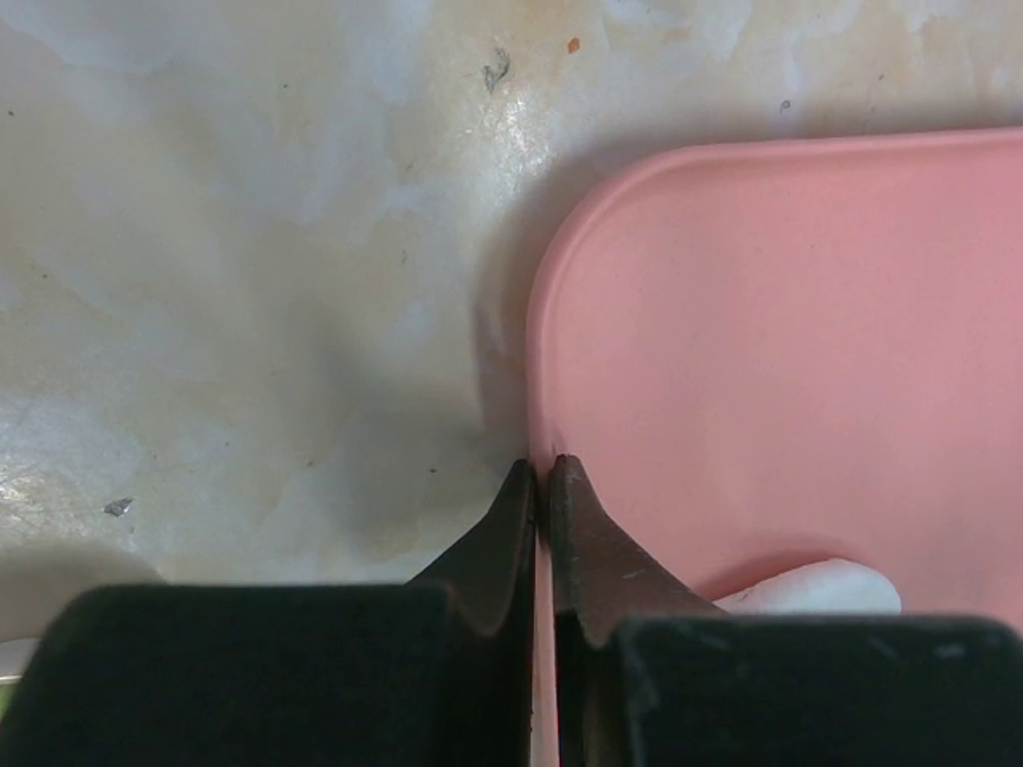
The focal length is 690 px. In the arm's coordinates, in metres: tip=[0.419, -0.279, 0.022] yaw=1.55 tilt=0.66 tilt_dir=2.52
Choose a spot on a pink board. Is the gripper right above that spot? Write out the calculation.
Pink board: pixel (849, 320)
Spot straight below the gripper: (541, 466)
Offset right in the image: about 0.084 m
Offset up in the image: about 0.025 m
Image right, in the arm's axes = (cos(yaw), sin(yaw)) = (cos(1.55), sin(1.55)) = (0.021, 1.000)
Image up, in the arm's axes = (-sin(yaw), cos(yaw)) = (-1.000, 0.021)
Move = offset right * image right + offset up * image up = 0.084 * (0.021, 1.000) + 0.025 * (-1.000, 0.021) = (-0.023, 0.085) m
New position = tip + move = (0.419, -0.279) + (-0.023, 0.085) = (0.396, -0.194) m
Distance to move = sqrt((-0.023)^2 + 0.085^2) = 0.088 m
Lined up (within 0.02 m)? 0.088 >= 0.02, so no
